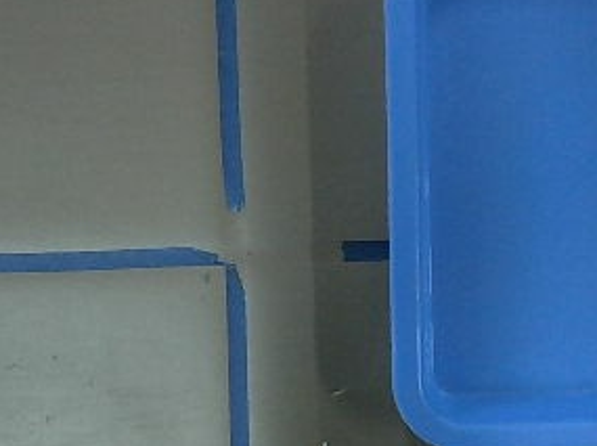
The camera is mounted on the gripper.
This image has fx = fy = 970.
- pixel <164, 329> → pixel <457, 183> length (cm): 16.8
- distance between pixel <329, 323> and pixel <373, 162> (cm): 8.6
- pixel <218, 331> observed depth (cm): 50.1
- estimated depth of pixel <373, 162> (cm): 50.5
